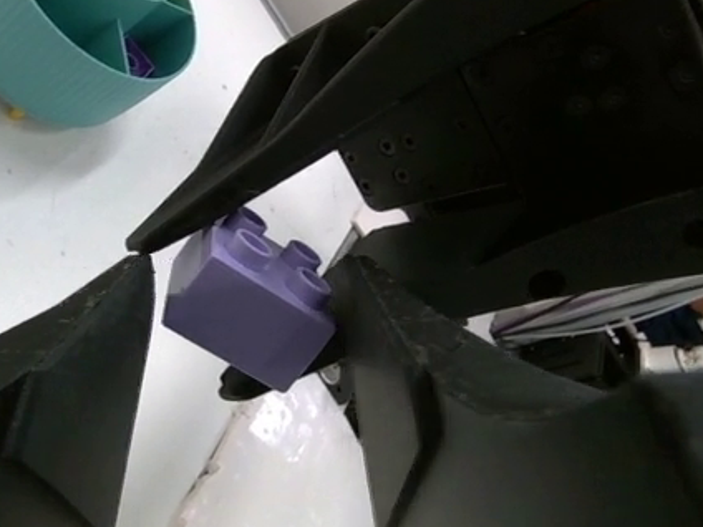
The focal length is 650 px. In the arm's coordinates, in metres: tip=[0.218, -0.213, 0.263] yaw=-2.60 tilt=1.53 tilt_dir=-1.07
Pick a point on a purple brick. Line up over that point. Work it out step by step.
Purple brick: pixel (247, 295)
Going straight down, the gripper lands at: (242, 267)
Offset right in the image ≈ -0.006 m
Offset up in the image ≈ -0.013 m
Image right, in the arm's axes = (cos(yaw), sin(yaw)) = (cos(-2.60), sin(-2.60)) = (-0.857, -0.516)
Image up, in the arm's axes = (-sin(yaw), cos(yaw)) = (0.516, -0.857)
Move = offset right * image right + offset up * image up = -0.006 * (-0.857, -0.516) + (-0.013) * (0.516, -0.857) = (-0.002, 0.014) m
Goal = tip + move = (0.218, -0.213) + (-0.002, 0.014) = (0.216, -0.199) m
Distance to move = sqrt((-0.002)^2 + 0.014^2) = 0.014 m
Lined up already (within 0.02 m)? 0.014 < 0.02, so yes
